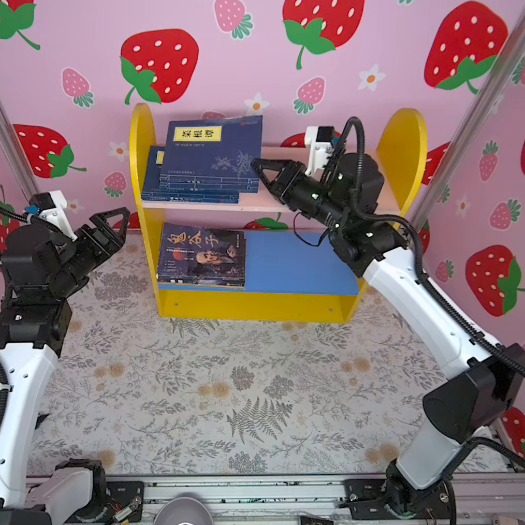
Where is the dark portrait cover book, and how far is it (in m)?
(189, 254), 0.933 m
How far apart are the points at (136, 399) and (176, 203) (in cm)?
48.1
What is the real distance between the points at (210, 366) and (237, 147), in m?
0.530
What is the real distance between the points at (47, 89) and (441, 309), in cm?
95.8
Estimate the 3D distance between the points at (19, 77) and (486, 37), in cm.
108.0
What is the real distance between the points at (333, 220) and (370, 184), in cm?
9.5
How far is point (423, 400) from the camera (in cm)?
52.1
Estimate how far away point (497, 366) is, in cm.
48.9
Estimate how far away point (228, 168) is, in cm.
69.9
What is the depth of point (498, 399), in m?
0.494
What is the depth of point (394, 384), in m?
0.911
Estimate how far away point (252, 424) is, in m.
0.855
